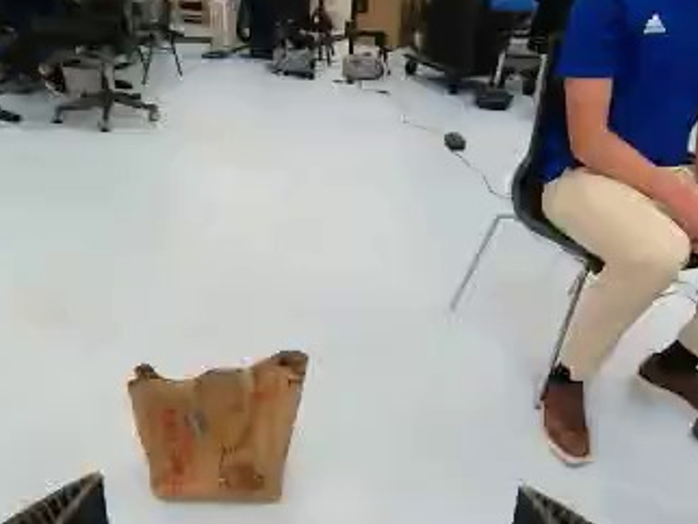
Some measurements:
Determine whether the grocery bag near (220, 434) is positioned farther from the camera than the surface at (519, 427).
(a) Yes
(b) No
b
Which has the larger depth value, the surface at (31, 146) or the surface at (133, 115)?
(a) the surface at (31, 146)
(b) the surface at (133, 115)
b
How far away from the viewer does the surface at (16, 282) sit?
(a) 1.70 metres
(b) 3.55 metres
a
